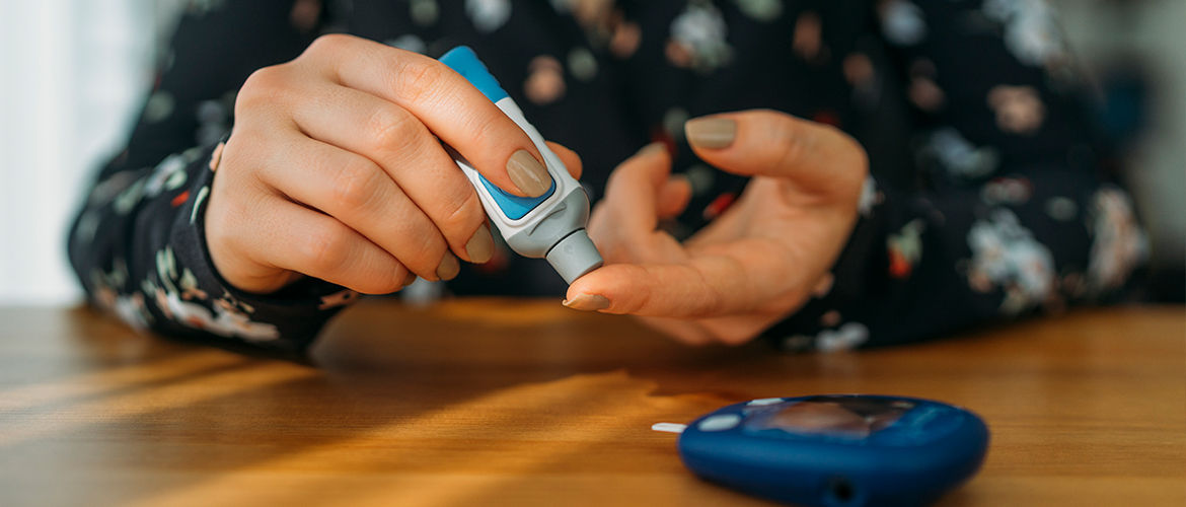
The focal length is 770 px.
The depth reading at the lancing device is 0.250 metres.
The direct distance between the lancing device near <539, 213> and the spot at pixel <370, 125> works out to 0.060 metres.
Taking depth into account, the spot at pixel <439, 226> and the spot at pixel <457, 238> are 0.008 metres apart.
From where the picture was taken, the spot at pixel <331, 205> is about 0.245 metres away.
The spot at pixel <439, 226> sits 0.256 metres from the camera.
